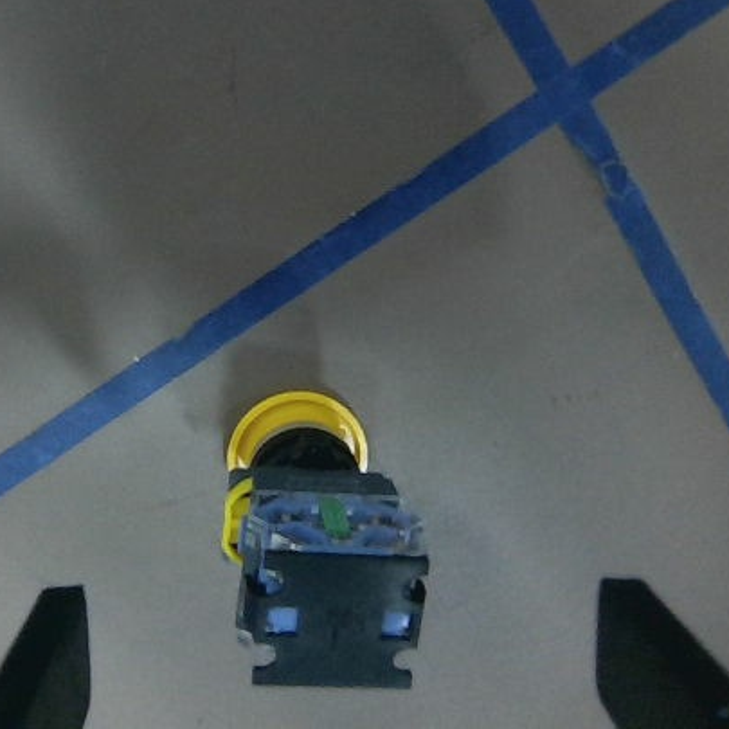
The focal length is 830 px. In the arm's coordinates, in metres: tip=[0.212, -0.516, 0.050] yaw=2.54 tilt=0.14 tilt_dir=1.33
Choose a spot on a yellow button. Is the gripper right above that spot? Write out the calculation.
Yellow button: at (321, 540)
Going straight down, the gripper lands at: (333, 589)
Error right in the image ≈ -0.002 m
Error up in the image ≈ 0.008 m
Image right, in the arm's axes = (cos(yaw), sin(yaw)) = (cos(2.54), sin(2.54)) = (-0.824, 0.566)
Image up, in the arm's axes = (-sin(yaw), cos(yaw)) = (-0.566, -0.824)
Move = error right × image right + error up × image up = -0.002 × (-0.824, 0.566) + 0.008 × (-0.566, -0.824) = (-0.003, -0.008) m
Target = tip + move = (0.212, -0.516) + (-0.003, -0.008) = (0.209, -0.524) m
Length of the move = √((-0.003)² + (-0.008)²) = 0.009 m
Lined up (within 0.02 m)? 0.009 < 0.02, so yes
